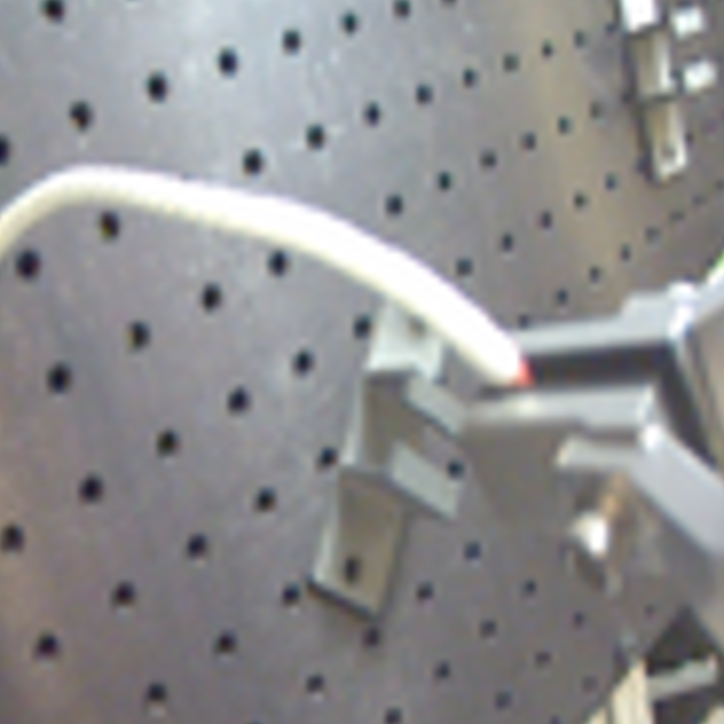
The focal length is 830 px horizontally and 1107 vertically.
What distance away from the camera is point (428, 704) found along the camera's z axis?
28.9 centimetres

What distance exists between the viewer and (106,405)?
0.732 ft

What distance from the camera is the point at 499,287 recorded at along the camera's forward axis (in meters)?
0.316

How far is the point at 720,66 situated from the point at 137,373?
36.0cm

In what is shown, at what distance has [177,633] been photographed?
0.233 meters

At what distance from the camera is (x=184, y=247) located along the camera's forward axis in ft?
0.784

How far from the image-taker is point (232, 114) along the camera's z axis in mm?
250

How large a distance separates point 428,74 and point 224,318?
109mm

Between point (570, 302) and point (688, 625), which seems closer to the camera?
point (570, 302)

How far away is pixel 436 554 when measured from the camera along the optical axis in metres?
0.293

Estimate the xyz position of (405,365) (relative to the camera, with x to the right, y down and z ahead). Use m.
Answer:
(0.013, 0.001, 0.257)

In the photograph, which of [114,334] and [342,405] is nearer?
[114,334]

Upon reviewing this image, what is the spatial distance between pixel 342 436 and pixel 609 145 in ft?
0.580

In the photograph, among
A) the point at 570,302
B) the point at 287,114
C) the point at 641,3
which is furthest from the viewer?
the point at 641,3

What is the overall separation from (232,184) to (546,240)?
14.3 centimetres

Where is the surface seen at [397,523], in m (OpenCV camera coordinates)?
(0.012, 0.041, 0.278)

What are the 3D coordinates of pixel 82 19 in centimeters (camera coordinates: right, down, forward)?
(-7.9, -7.5, 22.1)

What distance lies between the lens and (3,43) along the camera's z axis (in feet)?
0.680

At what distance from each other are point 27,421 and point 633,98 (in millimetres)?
294

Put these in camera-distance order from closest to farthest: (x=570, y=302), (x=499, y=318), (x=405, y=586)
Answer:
(x=405, y=586)
(x=499, y=318)
(x=570, y=302)

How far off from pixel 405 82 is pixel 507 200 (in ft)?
0.189

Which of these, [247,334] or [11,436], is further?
[247,334]

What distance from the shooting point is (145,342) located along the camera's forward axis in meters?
0.234
